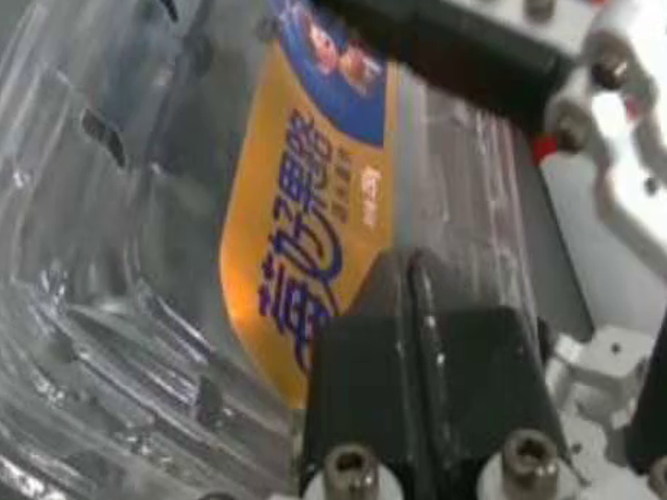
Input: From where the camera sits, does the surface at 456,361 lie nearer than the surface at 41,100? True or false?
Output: True
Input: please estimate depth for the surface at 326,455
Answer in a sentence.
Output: That's 103 mm.
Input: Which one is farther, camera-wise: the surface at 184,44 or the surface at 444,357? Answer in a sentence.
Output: The surface at 184,44 lies farther out.
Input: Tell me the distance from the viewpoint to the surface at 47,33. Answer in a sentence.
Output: That's 152 mm.
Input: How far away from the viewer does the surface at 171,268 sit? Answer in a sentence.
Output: It's about 150 mm away.
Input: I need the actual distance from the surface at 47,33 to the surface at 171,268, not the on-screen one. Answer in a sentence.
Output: It's about 47 mm.
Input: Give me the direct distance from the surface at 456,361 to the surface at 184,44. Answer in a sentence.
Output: It comes to 103 mm.
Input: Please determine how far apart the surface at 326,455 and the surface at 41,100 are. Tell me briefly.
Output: Around 85 mm, point to point.
